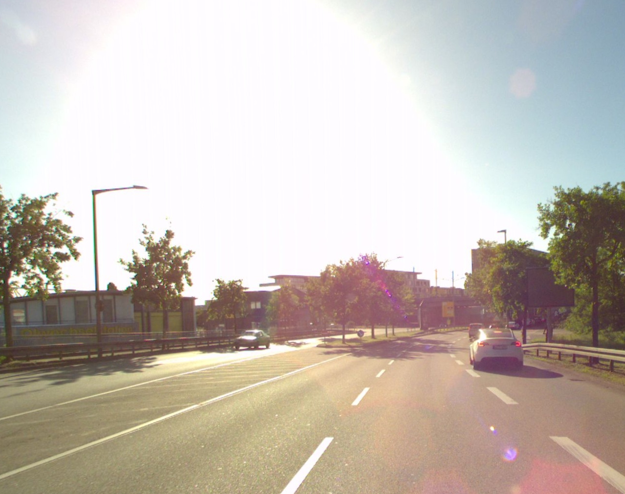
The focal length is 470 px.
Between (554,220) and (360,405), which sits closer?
(360,405)

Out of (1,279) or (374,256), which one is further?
(374,256)

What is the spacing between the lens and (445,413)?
27.5ft

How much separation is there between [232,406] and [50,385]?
793 cm

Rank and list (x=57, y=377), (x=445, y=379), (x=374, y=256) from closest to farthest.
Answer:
(x=445, y=379) → (x=57, y=377) → (x=374, y=256)

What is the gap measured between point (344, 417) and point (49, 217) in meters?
17.3

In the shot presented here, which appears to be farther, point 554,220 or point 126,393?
point 554,220

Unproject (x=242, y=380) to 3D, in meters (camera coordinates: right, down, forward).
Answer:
(-2.09, 4.15, 15.15)

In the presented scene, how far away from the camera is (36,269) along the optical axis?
24.0m

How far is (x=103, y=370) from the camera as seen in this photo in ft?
67.0

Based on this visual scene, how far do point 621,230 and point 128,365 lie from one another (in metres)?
20.6

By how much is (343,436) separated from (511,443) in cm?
245

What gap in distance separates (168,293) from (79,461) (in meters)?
27.7

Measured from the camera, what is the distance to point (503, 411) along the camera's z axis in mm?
8144

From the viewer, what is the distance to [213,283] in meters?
45.9

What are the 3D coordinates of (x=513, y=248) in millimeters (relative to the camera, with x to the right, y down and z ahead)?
(12367, -78, 27745)

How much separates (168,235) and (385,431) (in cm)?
2886

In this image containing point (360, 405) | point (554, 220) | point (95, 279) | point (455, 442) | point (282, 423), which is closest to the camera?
point (455, 442)

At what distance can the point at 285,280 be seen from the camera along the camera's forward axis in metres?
56.5

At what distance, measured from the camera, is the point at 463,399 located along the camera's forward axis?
9.91 metres

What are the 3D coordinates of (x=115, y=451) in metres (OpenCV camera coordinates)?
(-2.50, 2.64, 6.46)

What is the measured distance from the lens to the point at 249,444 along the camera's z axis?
651 centimetres

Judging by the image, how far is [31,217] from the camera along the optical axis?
21.7 metres
